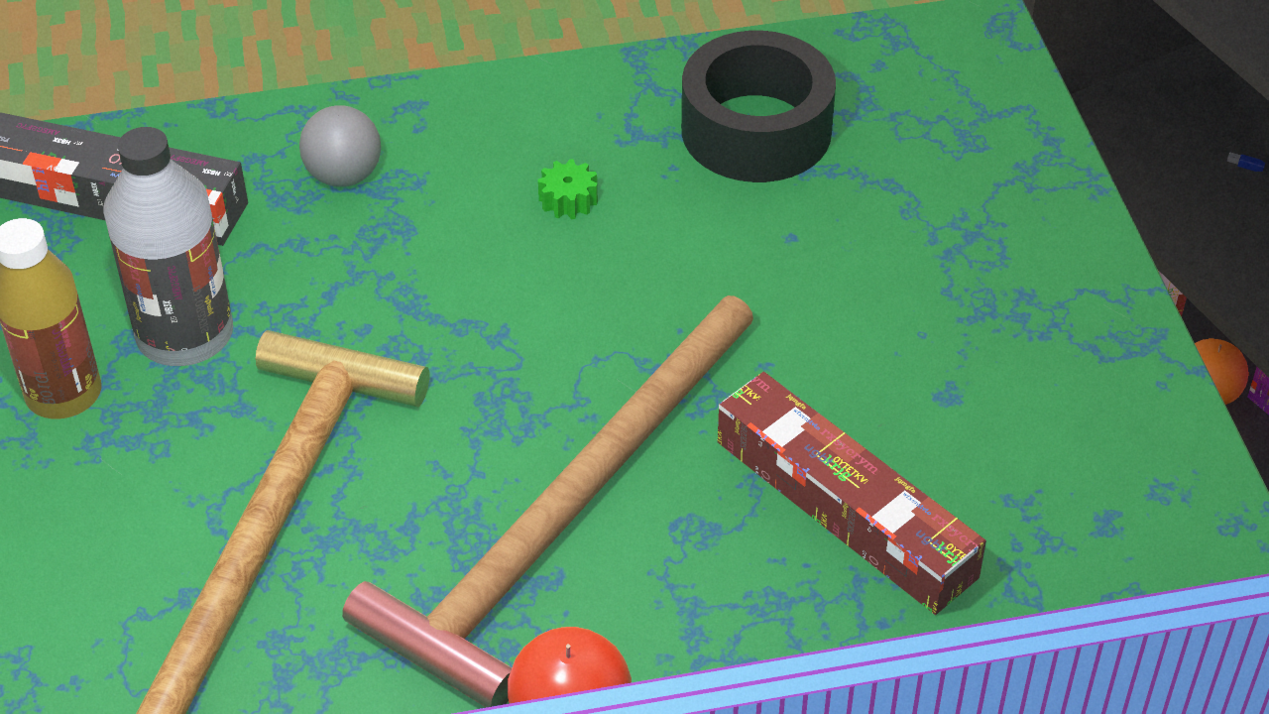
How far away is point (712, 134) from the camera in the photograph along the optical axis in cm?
157.1

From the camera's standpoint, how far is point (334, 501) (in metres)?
1.40

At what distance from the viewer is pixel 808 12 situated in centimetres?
298.8

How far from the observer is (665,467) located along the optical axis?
4.644ft

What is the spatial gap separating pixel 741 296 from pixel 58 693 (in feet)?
1.69

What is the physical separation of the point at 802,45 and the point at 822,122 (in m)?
0.07

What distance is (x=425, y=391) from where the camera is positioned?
1.45m

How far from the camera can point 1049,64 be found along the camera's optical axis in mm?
1673

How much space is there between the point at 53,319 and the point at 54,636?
0.20 m

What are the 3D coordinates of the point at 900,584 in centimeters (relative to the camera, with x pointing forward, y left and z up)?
(135.0, -16.0, -13.7)

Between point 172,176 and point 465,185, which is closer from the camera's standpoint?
point 172,176

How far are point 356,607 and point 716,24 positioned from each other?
1.78m

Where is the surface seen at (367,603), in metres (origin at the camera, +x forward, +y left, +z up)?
(1.314, 0.156, -0.144)

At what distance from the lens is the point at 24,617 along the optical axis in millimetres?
1340

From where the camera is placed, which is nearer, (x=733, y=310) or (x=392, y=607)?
(x=392, y=607)

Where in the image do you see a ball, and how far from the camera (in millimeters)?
(340, 146), 1545 millimeters

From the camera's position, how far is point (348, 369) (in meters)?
1.44

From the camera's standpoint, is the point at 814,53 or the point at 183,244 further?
the point at 814,53
